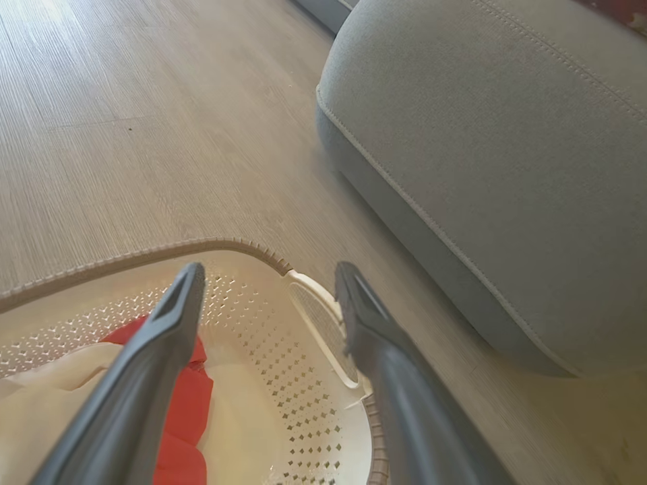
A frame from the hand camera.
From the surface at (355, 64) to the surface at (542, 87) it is 23.1 centimeters.
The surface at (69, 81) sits 50.2 centimeters from the camera.
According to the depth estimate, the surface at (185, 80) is 62.7 centimeters from the camera.
